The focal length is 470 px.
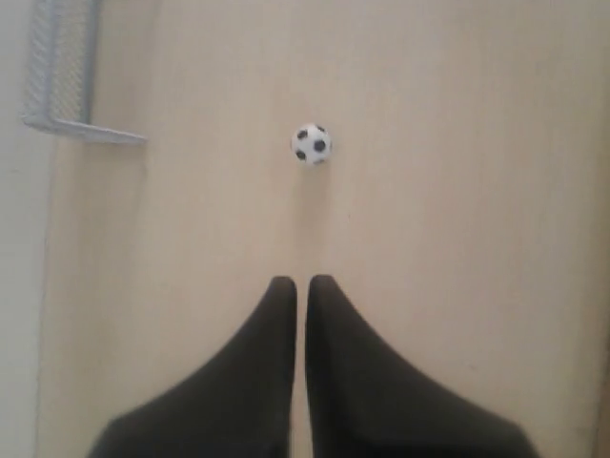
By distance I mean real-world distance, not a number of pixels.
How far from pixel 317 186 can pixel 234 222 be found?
9.4 centimetres

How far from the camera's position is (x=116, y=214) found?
0.52m

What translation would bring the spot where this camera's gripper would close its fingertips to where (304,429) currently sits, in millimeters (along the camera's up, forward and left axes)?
(-169, 308, 0)

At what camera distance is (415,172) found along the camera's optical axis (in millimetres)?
387

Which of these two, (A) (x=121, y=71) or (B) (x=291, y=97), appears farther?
(A) (x=121, y=71)

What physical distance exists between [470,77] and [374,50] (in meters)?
0.09

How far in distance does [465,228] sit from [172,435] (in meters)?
0.35

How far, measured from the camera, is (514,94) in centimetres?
35.7

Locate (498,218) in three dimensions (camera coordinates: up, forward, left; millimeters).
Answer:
(-8, 360, -149)

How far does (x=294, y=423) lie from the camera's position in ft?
1.42

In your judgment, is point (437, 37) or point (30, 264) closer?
point (437, 37)

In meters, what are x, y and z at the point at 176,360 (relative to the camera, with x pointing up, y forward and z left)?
(-0.156, 0.485, 0.130)

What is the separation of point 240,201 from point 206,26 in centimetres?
18.3

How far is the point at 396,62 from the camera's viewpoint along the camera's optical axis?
0.40m

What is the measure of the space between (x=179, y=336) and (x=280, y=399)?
0.45 meters

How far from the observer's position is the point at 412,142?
0.39 metres

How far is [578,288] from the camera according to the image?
33.8 centimetres

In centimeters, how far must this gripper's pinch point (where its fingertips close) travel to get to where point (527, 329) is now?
29.0

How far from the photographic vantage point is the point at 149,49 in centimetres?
50.9

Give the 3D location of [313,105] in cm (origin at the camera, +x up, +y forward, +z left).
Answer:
(9.3, 42.6, -0.9)

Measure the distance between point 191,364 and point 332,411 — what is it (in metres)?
0.45

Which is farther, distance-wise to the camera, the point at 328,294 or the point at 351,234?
the point at 351,234

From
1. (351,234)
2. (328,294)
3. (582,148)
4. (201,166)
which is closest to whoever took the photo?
(328,294)

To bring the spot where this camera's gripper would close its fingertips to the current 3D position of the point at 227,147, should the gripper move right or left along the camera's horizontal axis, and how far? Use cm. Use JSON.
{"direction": "left", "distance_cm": 7.7}

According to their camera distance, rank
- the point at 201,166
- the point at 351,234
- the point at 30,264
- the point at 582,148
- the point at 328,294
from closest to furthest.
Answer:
the point at 328,294 → the point at 582,148 → the point at 351,234 → the point at 201,166 → the point at 30,264

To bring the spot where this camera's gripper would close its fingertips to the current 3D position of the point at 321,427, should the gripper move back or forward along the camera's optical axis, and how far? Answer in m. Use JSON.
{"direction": "back", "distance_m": 0.034}

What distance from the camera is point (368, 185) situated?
0.40 meters
